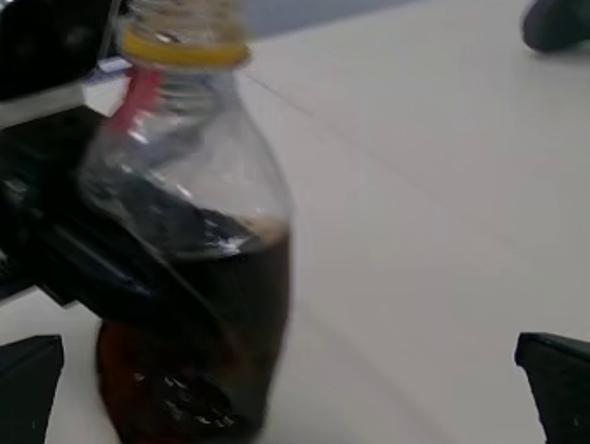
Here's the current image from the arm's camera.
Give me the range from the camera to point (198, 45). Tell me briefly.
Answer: Estimated at 18.8 cm.
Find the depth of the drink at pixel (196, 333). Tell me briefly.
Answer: Approximately 19.1 cm.
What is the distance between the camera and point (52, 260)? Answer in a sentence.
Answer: I'd say 20.9 cm.
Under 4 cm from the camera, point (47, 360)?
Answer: No.
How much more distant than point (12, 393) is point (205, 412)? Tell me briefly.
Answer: Around 12.9 cm, I think.
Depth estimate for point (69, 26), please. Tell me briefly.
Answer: Somewhere near 21.0 cm.
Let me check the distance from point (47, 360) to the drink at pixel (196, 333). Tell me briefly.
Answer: About 10.2 cm.
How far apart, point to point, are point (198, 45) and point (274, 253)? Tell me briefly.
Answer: Around 6.1 cm.
